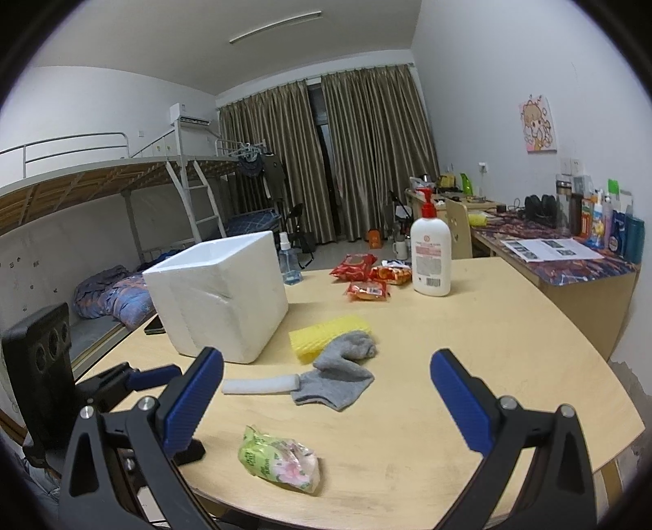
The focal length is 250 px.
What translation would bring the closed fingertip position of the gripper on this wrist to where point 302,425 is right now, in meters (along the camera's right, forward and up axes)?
(-0.026, 0.104, -0.121)

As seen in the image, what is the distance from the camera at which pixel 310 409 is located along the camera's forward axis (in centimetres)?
25.3

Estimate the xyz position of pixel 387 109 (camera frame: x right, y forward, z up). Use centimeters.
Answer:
(89.1, 297.2, 246.5)

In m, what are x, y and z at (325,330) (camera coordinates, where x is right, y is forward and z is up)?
(-0.001, 0.354, -0.075)

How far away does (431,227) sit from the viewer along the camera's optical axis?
1.297ft

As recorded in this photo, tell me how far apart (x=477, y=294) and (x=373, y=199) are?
3.375 meters

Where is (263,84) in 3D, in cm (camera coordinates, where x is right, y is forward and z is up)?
(-104.5, 311.4, 319.5)

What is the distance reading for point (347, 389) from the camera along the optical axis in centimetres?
26.9

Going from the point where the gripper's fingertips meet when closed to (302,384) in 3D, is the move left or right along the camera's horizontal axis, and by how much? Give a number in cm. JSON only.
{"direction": "left", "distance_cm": 3.0}

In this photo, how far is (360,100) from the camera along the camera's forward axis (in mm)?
2985

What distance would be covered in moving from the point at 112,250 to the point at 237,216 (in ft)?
6.974

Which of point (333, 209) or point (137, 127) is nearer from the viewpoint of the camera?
point (137, 127)

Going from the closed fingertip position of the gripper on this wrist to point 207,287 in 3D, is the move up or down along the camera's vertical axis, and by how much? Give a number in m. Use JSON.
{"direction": "up", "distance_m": 0.024}

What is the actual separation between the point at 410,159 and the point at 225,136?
307.6 centimetres

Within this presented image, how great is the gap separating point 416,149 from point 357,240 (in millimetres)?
1698

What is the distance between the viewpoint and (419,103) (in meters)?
2.815

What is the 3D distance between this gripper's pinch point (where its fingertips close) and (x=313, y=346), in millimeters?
205

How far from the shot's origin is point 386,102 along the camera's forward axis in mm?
2934

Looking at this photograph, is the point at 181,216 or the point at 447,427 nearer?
the point at 447,427

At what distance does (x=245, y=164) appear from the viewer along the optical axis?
2.710 metres

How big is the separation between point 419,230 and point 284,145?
371.7 cm

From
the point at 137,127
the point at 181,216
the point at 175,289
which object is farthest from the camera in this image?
the point at 181,216

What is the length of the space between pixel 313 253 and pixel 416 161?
2045mm

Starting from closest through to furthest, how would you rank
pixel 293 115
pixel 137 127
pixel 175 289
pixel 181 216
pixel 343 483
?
pixel 343 483 < pixel 175 289 < pixel 137 127 < pixel 181 216 < pixel 293 115

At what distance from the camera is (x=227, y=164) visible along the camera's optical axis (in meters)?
2.729

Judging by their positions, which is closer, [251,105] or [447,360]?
[447,360]

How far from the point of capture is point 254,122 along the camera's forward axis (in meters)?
3.369
